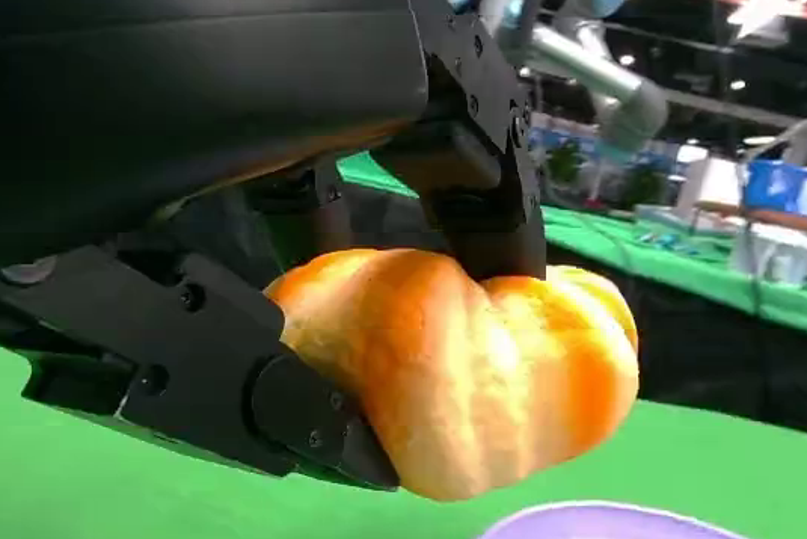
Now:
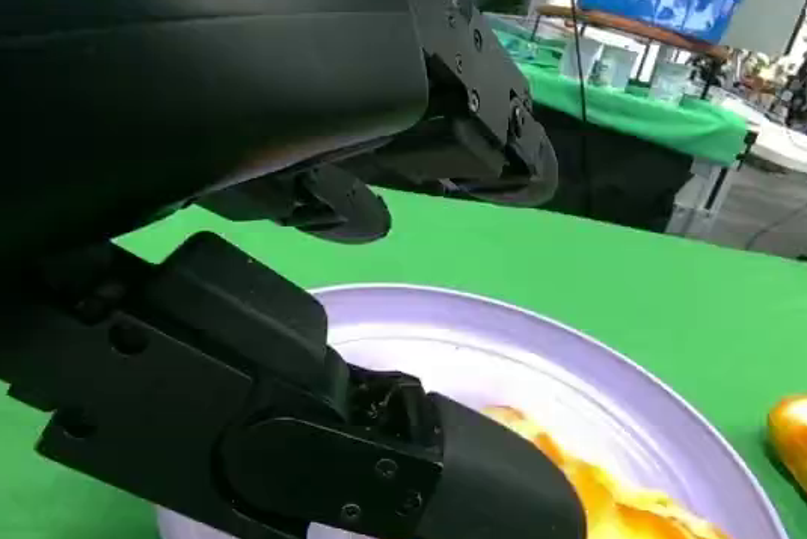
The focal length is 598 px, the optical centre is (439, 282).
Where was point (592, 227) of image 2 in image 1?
[790, 438]
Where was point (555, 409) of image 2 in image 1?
out of view
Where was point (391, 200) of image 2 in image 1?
hidden
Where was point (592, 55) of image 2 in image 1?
[763, 251]
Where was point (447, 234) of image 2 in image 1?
[637, 439]
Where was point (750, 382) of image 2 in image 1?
out of view
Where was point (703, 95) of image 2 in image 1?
out of view
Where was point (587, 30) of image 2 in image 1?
[755, 227]
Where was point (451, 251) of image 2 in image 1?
[646, 459]
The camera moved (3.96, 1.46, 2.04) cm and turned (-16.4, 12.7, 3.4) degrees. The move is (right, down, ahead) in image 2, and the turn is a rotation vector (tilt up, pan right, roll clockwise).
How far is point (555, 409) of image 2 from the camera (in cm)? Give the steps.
Match in image 1: out of view, so can't triangulate
Estimated depth ~ 24.9 cm
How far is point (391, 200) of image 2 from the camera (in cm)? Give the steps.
Match in image 1: hidden, so can't triangulate
Estimated depth ~ 47.1 cm
